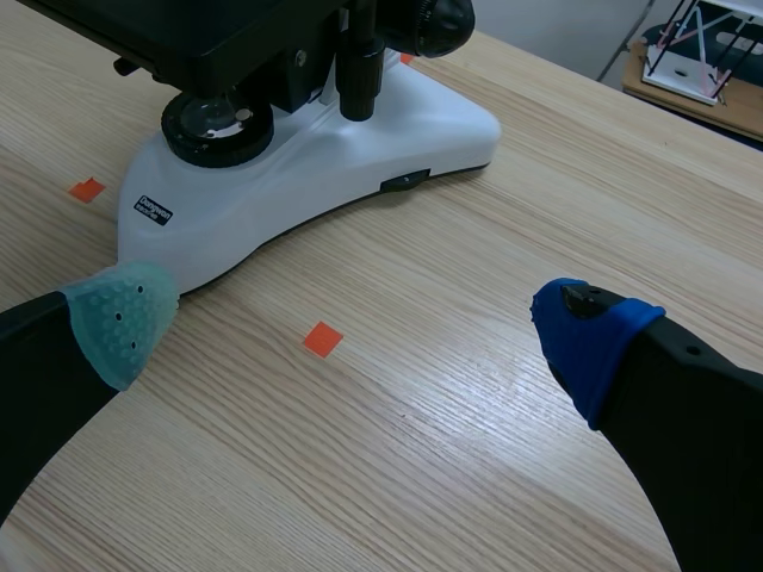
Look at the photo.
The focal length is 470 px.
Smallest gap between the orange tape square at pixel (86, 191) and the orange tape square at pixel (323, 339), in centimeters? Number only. 19.7
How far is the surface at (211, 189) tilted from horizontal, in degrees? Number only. 20
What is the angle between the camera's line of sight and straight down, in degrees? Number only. 31
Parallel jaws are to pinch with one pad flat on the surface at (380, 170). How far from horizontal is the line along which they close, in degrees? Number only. 6
